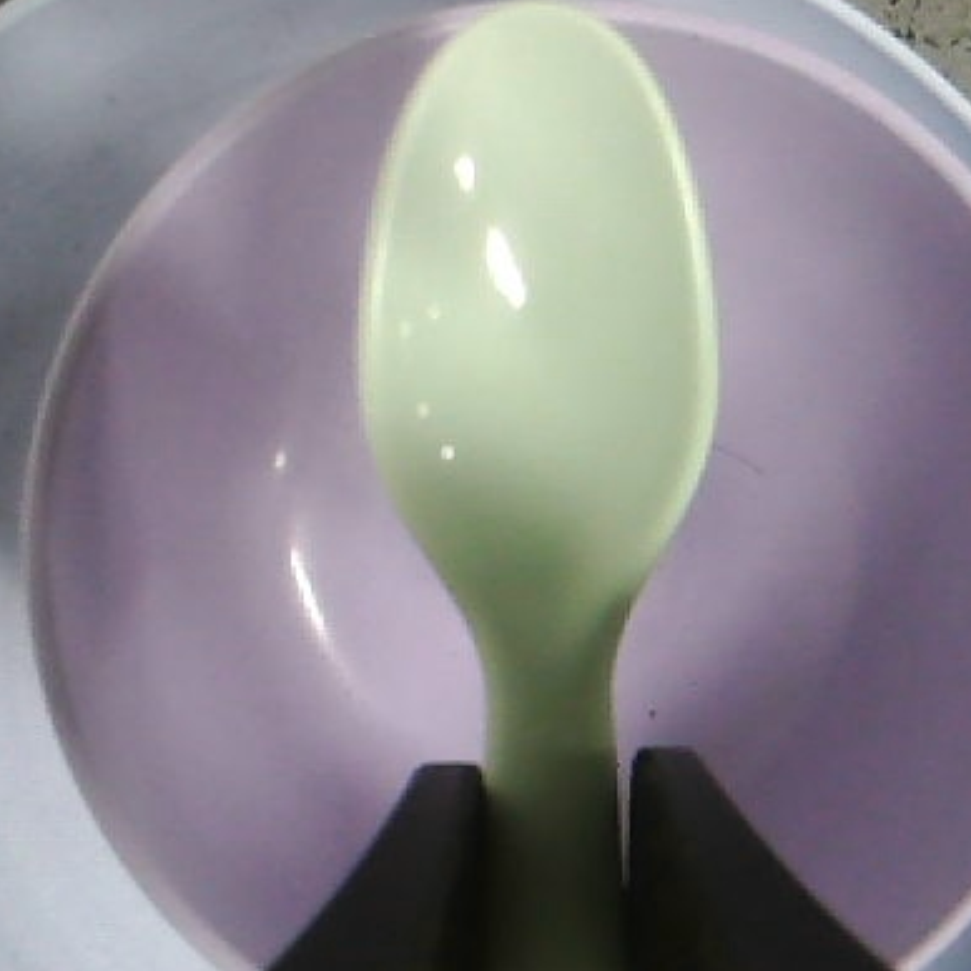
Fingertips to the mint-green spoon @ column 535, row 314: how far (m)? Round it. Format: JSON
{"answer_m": 0.05}
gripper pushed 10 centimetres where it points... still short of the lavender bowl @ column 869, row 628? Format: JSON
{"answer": false}
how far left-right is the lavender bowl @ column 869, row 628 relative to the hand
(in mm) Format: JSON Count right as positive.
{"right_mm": 51}
